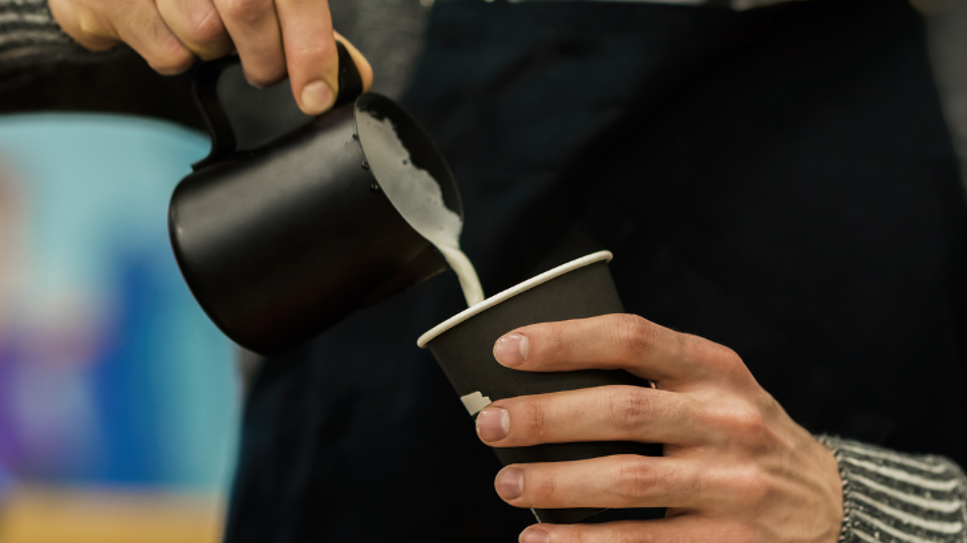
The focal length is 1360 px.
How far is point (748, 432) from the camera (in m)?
0.442
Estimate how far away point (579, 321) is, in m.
0.423
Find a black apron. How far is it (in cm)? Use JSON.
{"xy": [711, 248], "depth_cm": 62.9}
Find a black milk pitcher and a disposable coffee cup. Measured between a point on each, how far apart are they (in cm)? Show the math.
Black milk pitcher: at (298, 217), depth ~ 48.7 cm
Disposable coffee cup: at (505, 383), depth ~ 43.2 cm
Offset in the image plane ~ 9.4 cm
Depth offset = 48.7 - 43.2 = 5.5 cm
Distance = sqrt(offset in the image plane**2 + depth offset**2) = sqrt(9.4**2 + 5.5**2) = 10.9 cm
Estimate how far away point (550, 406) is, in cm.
42.4
